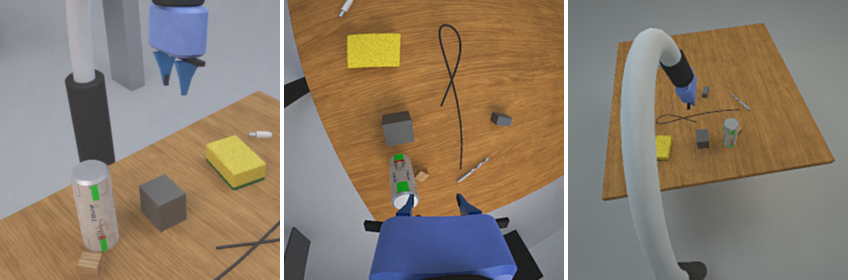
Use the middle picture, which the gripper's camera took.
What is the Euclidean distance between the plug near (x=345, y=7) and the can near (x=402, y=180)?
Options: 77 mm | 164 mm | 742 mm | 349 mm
349 mm
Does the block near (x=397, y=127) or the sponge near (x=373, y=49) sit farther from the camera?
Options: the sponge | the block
the block
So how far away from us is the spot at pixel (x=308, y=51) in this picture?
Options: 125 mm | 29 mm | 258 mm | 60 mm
258 mm
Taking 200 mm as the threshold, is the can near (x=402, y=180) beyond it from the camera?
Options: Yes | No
Yes
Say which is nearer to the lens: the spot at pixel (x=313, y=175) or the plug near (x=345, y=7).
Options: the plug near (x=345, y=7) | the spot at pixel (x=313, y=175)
the plug near (x=345, y=7)
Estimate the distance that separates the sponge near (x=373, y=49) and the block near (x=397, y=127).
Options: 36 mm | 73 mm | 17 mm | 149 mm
149 mm
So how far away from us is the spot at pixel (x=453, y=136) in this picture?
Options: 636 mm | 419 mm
419 mm
